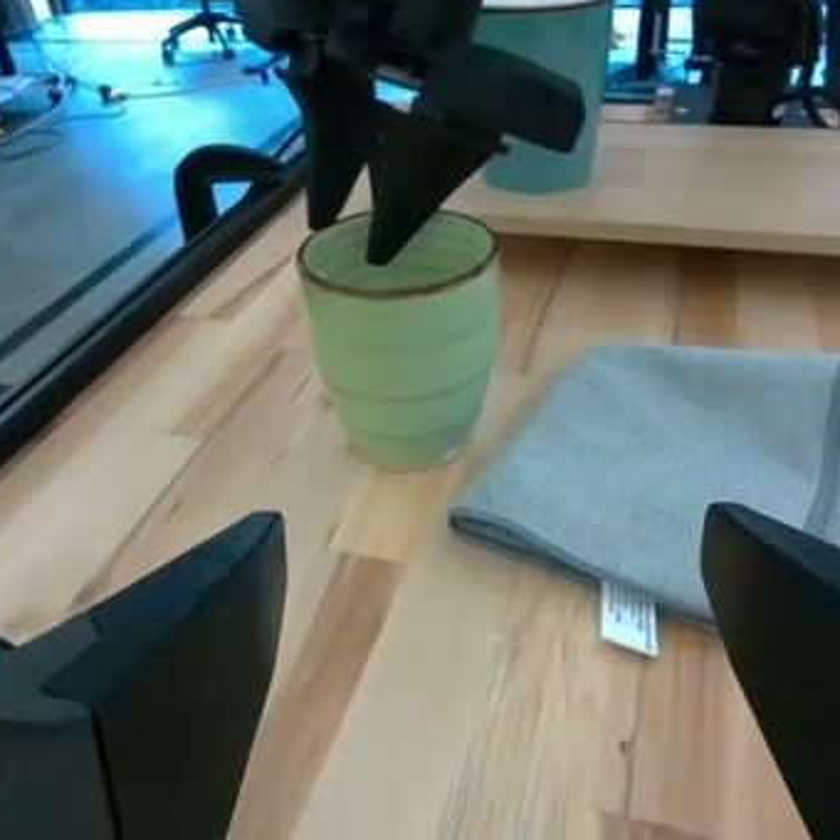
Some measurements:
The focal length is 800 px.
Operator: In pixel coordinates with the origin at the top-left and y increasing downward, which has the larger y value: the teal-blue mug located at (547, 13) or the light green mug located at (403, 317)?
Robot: The light green mug.
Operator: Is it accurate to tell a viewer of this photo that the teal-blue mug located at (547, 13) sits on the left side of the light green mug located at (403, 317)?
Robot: No.
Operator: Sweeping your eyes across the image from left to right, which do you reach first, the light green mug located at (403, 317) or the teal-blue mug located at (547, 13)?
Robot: The light green mug.
